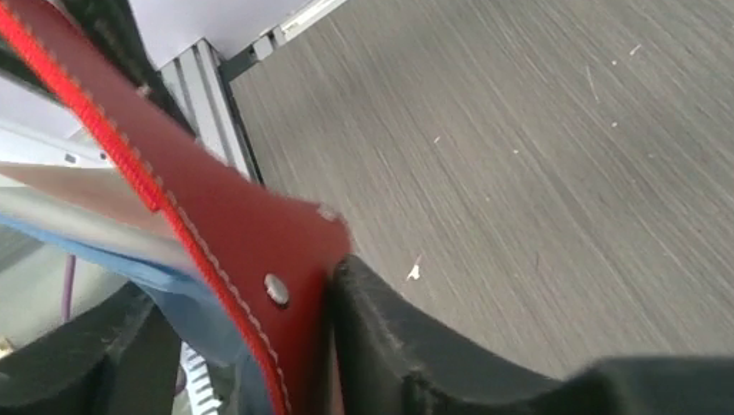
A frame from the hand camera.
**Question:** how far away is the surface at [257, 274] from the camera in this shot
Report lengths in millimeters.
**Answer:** 109 millimeters

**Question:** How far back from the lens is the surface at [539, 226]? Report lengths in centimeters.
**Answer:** 49.3 centimeters

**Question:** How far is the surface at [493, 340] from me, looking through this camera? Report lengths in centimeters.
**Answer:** 47.3 centimeters

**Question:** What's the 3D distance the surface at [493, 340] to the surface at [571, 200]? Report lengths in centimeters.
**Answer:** 12.0 centimeters

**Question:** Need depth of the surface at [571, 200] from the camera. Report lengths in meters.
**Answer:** 0.490 meters

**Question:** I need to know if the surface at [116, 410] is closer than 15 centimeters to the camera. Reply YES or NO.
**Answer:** YES

